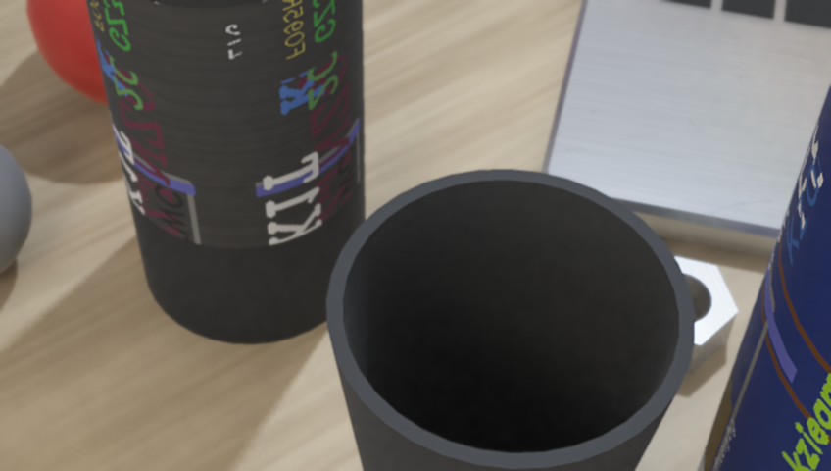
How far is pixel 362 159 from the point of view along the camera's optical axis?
0.34 metres

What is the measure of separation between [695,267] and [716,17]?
0.10 m

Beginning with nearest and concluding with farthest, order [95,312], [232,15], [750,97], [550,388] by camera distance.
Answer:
[232,15], [550,388], [95,312], [750,97]

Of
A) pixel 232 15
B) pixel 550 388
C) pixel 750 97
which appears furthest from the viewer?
pixel 750 97

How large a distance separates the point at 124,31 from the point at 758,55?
20.8 centimetres

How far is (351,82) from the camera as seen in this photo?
0.32 metres

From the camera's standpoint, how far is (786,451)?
24.8 centimetres

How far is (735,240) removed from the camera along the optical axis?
381 millimetres

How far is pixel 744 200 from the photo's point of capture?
15.04 inches

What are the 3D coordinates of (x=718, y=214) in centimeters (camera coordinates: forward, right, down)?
(37.9, 8.1, -0.6)

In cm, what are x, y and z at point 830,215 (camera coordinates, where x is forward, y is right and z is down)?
(21.3, 6.3, -0.3)

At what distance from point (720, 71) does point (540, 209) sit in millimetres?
151

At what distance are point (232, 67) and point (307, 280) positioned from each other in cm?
7.8

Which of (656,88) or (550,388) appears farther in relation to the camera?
(656,88)

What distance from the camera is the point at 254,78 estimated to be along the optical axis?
0.954 ft

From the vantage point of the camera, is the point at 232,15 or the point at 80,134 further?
the point at 80,134

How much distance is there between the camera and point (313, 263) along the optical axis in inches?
13.65

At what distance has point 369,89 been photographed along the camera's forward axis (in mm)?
423

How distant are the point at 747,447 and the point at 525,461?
0.161 ft

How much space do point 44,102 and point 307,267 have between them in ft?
0.39

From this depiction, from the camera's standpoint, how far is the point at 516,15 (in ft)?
1.46

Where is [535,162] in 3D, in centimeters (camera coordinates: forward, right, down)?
(40.5, 3.5, -2.1)
